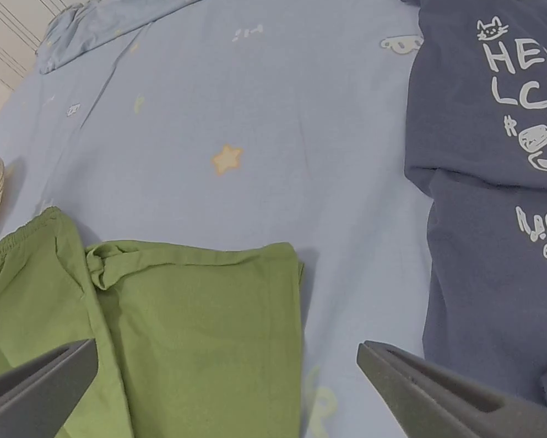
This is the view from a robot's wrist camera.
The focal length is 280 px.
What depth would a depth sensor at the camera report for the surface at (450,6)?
about 25 centimetres
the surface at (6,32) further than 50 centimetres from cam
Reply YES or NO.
YES
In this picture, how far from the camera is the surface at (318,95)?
about 29 centimetres
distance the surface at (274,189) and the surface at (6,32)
about 209 centimetres
